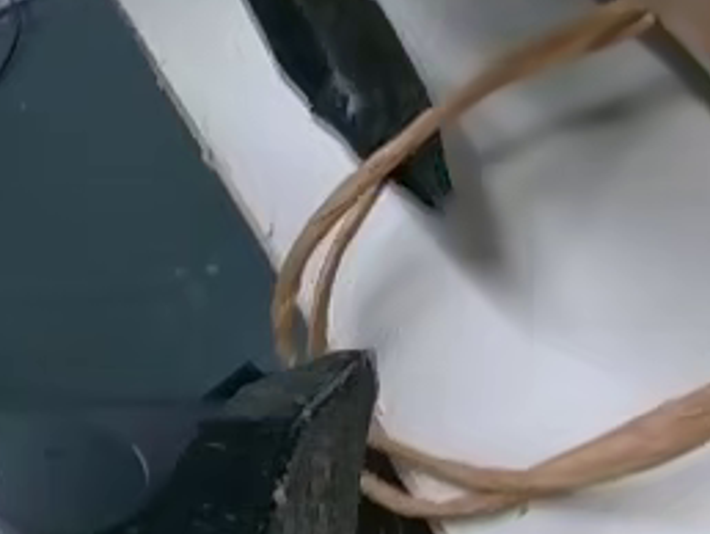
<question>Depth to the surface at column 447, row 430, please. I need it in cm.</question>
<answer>19.0 cm</answer>
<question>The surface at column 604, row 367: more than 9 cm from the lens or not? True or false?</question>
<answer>true</answer>
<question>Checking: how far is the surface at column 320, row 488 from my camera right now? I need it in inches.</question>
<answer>3.3 in</answer>
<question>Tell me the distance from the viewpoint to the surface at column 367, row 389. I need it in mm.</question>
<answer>102 mm</answer>
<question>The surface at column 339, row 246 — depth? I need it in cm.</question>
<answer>21.0 cm</answer>
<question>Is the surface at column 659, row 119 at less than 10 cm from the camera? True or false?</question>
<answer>false</answer>
